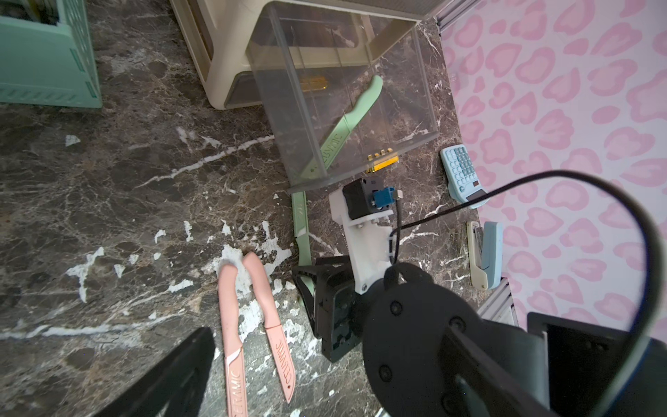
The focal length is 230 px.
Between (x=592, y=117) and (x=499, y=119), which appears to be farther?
(x=499, y=119)

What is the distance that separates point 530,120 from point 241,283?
2.478ft

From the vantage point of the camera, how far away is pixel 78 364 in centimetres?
18.7

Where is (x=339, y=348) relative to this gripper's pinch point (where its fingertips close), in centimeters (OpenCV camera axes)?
(1.2, 6.0, 10.1)

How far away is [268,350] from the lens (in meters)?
0.27

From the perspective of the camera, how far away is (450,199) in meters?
0.55

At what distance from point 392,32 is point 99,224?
13.61 inches

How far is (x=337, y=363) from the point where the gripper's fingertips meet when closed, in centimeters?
27.5

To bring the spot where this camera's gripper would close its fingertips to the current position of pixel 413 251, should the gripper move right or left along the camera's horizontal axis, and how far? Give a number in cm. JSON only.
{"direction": "right", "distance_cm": 17.0}

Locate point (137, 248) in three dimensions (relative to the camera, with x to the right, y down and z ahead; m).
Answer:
(-0.175, 0.035, 0.217)

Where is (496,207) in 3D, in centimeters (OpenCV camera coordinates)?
(50.5, -0.2, 68.7)

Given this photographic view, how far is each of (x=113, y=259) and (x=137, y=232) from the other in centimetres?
2.7

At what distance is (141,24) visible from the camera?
0.24 meters

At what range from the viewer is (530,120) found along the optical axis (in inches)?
23.34

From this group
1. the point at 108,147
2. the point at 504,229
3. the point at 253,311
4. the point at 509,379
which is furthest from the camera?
the point at 504,229

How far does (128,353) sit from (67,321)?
0.05 meters

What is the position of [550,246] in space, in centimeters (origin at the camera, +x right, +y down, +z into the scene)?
(59.0, 9.5, 61.1)

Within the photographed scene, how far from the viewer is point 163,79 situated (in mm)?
246

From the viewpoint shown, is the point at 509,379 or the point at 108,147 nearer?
the point at 509,379

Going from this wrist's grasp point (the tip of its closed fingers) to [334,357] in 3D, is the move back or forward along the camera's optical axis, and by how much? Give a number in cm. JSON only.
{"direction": "forward", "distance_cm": 9.9}

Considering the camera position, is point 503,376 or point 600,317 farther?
point 600,317

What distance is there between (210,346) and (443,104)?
681 millimetres

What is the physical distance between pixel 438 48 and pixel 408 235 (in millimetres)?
497

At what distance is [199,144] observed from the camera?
25.9cm

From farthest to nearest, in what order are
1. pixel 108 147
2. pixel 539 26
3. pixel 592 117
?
pixel 539 26
pixel 592 117
pixel 108 147

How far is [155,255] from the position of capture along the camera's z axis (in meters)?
0.22

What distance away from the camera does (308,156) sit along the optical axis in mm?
176
